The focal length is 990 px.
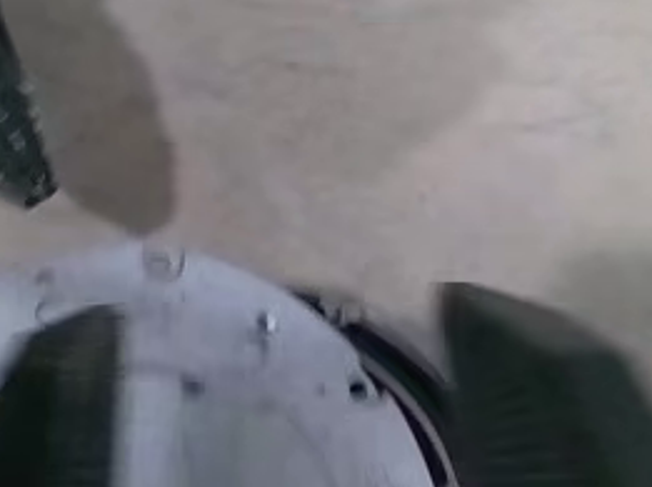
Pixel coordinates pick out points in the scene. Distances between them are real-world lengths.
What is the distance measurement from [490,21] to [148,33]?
0.286 ft

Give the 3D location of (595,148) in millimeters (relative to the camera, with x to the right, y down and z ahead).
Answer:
(60, -21, 232)

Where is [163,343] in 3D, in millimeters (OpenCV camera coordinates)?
(-18, 11, 109)

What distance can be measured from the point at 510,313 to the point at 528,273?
11.7cm

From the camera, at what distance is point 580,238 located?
0.718ft

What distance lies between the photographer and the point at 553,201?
0.22 metres

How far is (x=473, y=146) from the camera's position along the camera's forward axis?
23.3 cm

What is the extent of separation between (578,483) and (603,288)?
142 mm

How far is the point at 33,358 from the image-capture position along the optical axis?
0.296 ft

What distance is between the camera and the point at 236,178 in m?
0.23

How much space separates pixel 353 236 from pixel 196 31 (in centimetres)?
7.6

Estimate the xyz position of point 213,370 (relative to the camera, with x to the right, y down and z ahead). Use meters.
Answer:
(-0.012, 0.014, 0.105)

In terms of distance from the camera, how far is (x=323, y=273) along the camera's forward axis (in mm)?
216

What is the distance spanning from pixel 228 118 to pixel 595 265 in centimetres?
9.0

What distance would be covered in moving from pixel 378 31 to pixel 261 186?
0.06m

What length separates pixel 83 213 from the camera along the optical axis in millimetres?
225

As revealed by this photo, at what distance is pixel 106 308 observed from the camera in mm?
106

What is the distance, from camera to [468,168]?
23.0 cm
